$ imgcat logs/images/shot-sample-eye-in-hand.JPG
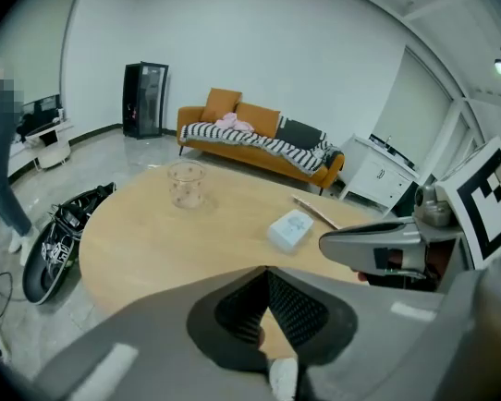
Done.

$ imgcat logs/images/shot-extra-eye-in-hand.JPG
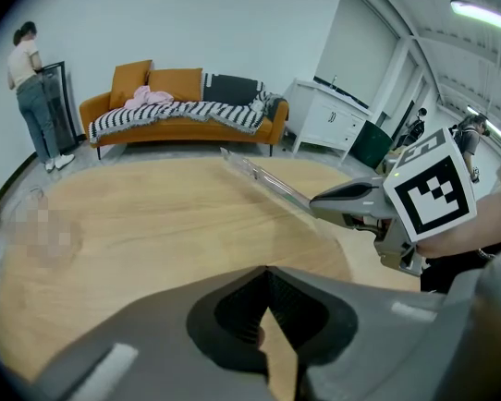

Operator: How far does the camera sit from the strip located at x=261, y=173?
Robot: ~0.254 metres
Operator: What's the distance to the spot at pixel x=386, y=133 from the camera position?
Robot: ~1.413 metres
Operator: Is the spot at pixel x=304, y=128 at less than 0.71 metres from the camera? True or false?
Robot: false
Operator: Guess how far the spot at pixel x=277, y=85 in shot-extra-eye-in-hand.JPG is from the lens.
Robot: ~1.321 metres
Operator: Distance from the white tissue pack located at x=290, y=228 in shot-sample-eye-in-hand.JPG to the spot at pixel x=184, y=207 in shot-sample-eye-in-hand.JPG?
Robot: ~0.257 metres
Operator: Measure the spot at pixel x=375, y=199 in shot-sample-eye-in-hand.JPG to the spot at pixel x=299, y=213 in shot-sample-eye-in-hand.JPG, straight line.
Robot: ~1.876 metres
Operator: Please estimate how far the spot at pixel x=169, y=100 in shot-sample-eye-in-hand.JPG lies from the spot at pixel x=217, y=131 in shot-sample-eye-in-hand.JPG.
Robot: ~1.278 metres
